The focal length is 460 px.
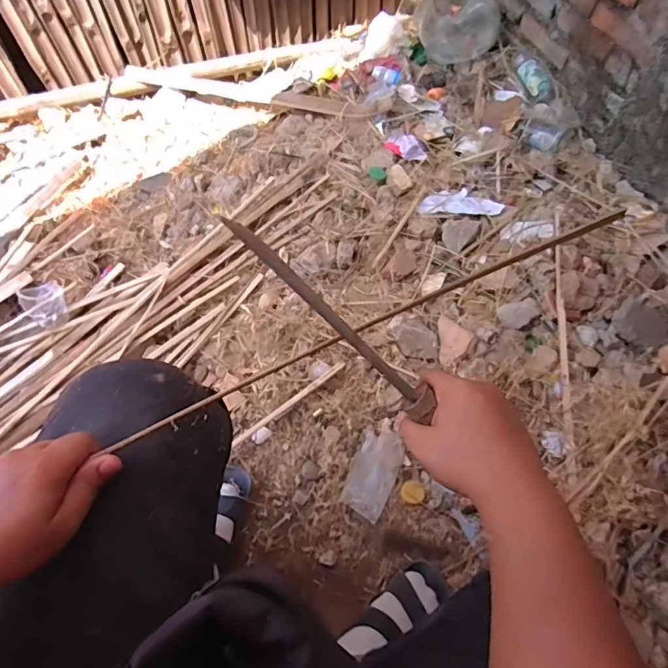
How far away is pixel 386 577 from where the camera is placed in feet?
2.392

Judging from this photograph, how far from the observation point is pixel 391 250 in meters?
0.985

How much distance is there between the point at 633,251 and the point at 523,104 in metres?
0.497

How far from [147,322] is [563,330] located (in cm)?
80.5

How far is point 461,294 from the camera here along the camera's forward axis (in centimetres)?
93.3

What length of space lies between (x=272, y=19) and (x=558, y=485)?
4.486 ft

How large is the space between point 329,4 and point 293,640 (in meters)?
1.542

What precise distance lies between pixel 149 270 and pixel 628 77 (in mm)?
1146

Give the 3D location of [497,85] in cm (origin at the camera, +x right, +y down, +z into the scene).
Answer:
(44.5, -67.4, 125.4)

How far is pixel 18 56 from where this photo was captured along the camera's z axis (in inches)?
44.87

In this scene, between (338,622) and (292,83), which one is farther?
(292,83)

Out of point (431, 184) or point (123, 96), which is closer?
point (431, 184)

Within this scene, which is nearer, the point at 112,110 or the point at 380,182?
the point at 380,182

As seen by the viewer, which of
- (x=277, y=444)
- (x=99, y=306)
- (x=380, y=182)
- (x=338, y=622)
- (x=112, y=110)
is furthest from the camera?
(x=112, y=110)

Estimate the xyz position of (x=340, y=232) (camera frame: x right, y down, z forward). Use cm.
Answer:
(1.4, -22.7, 102.9)

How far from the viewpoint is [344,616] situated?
0.719m

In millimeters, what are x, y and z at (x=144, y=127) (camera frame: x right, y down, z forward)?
(-502, -547, 1223)

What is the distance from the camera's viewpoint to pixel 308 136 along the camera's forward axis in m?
1.194

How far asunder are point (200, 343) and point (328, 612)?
1.729 ft

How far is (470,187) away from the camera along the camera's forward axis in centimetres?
110.2

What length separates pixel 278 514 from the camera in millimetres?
777

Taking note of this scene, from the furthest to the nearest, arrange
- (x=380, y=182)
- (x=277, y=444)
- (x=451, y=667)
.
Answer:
(x=380, y=182)
(x=277, y=444)
(x=451, y=667)

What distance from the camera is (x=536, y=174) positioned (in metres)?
1.106
